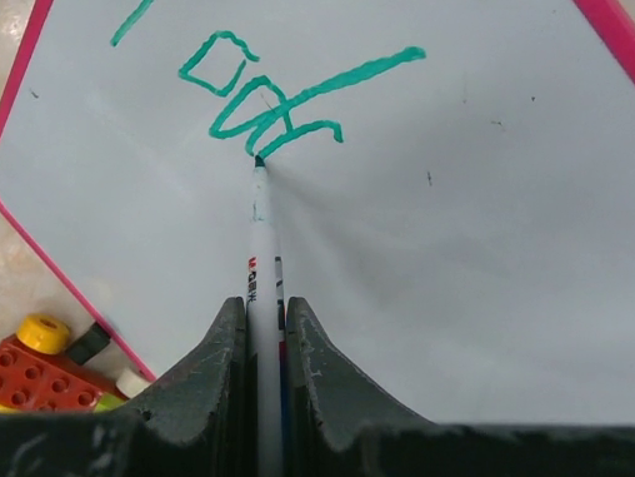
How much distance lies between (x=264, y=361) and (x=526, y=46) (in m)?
0.090

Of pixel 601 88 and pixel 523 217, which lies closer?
pixel 601 88

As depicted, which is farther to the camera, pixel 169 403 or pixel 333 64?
pixel 333 64

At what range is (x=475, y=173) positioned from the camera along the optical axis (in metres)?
0.148

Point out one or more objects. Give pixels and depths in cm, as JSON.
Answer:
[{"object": "marker", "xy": [261, 230], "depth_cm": 15.7}]

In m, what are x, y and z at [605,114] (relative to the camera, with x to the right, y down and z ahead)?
(0.065, -0.028, 0.125)

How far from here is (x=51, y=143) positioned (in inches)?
9.09

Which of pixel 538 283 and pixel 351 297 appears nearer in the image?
pixel 538 283

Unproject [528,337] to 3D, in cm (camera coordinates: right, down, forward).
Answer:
(6.5, 3.1, 17.1)

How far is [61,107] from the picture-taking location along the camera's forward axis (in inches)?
8.45

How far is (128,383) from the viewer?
0.304 meters

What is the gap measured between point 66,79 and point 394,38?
136 millimetres

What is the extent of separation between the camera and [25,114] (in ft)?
0.752

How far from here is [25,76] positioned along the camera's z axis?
21.6 cm

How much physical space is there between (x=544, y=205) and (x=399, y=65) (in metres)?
0.052

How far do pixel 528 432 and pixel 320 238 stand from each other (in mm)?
155

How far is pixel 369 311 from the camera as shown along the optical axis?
0.197 m

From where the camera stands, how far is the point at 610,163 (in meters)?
0.130
